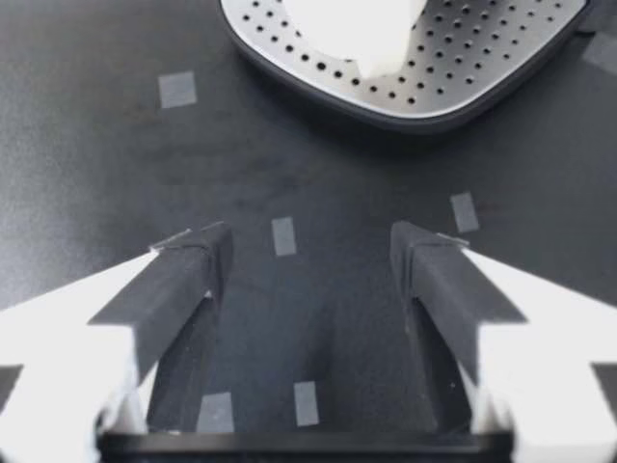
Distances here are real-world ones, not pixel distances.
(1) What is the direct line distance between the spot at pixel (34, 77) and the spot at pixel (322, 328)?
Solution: It comes to 208 mm.
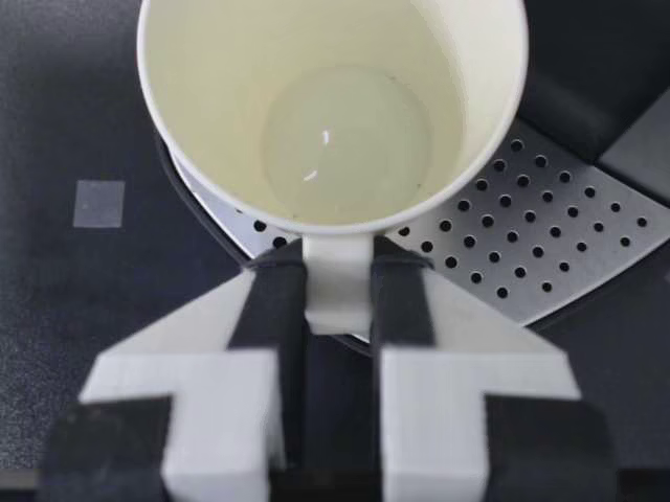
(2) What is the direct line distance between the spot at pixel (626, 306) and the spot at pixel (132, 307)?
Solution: It comes to 182 mm.
